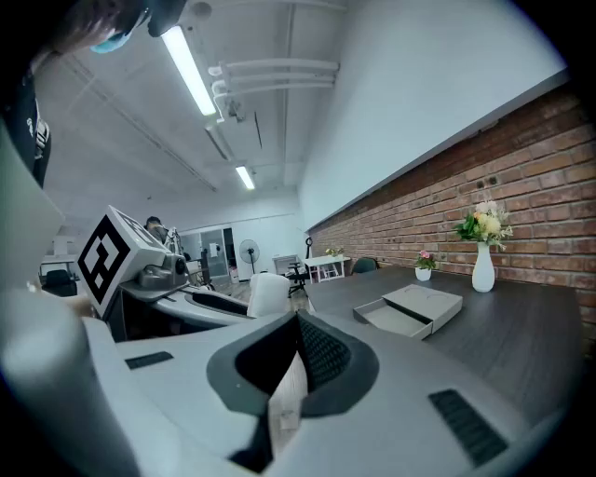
> Depth-wise, point (280, 258) or the box at (409, 309): which comes first?
The box at (409, 309) is in front.
> Depth-wise, the small flower pot at (425, 271) or point (203, 262): which comes first?
The small flower pot at (425, 271) is in front.
> Depth-wise, point (345, 242) or point (222, 166): which comes first?
Point (345, 242) is in front.
> Depth-wise, point (313, 154) or point (324, 128): which comes first?
Point (324, 128) is in front.
> Please tell me the depth of point (321, 165) as seen from the camera. In cm, please. Round it.
Its depth is about 211 cm.
> Distance from the small flower pot at (425, 271) to the box at (409, 309), in cm? Round it.
About 41 cm.
> Tell me the distance between point (313, 154) and point (321, 165). In cm, please. Round it.
About 52 cm apart.
